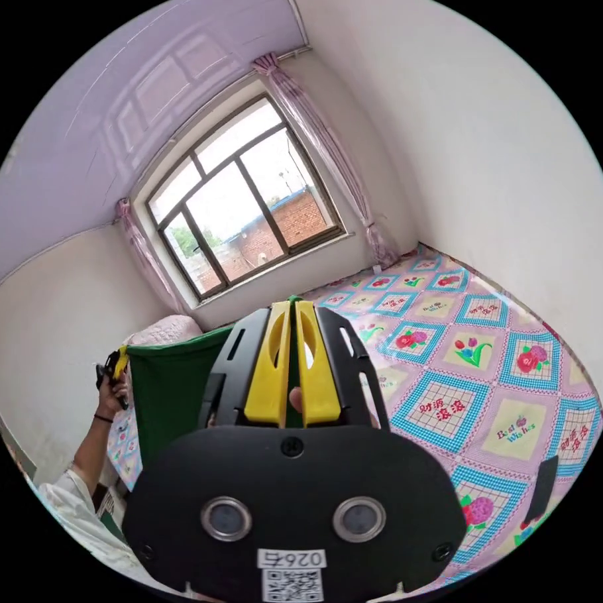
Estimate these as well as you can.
what is distance of the spot at column 185, row 183 to the camera
Options: 8.32 meters | 17.78 meters | 1.82 meters | 3.89 meters
1.82 meters
Which has the lower depth value, the spot at column 285, row 227 or the spot at column 351, row 168?
Options: the spot at column 351, row 168 | the spot at column 285, row 227
the spot at column 351, row 168
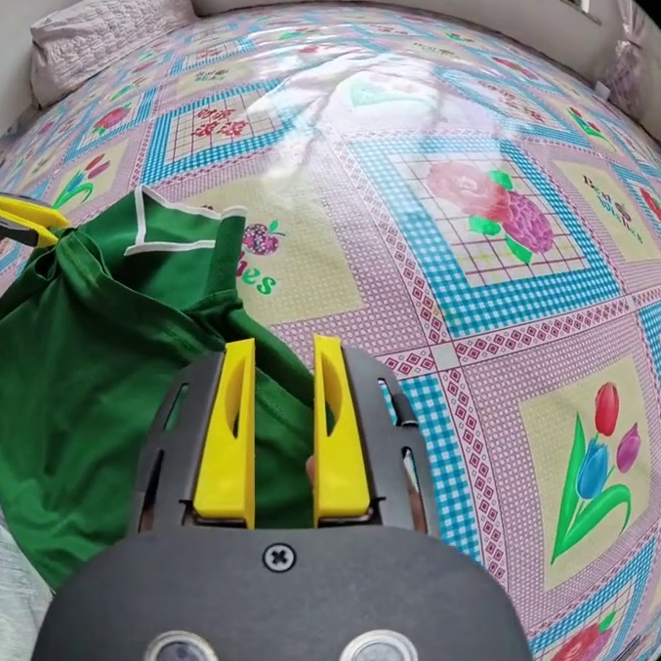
what is distance of the spot at column 305, row 259 to the camera
Options: 0.22 meters | 0.10 meters
0.22 meters
Which has the lower depth value, the spot at column 278, row 299 or the spot at column 437, row 404?
Options: the spot at column 278, row 299 | the spot at column 437, row 404
the spot at column 437, row 404
